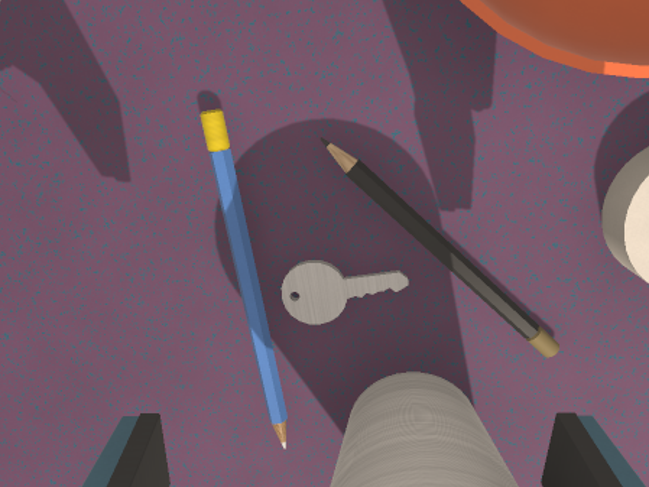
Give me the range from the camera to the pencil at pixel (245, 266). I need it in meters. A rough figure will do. ~0.21m
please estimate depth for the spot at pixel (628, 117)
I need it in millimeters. ~193mm
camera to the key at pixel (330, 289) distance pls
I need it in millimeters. ~216mm
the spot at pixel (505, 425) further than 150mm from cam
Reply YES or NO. YES
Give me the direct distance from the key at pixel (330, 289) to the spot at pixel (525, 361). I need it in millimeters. ~87mm
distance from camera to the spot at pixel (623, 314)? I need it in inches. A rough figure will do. ~8in
